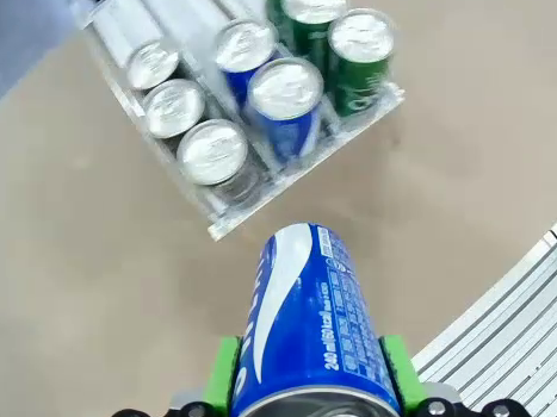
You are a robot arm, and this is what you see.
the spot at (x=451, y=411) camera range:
9.5 centimetres.
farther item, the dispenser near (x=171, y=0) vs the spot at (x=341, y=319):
The dispenser near (x=171, y=0).
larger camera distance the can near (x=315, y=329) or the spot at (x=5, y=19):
The spot at (x=5, y=19).
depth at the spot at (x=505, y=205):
42.1 centimetres.
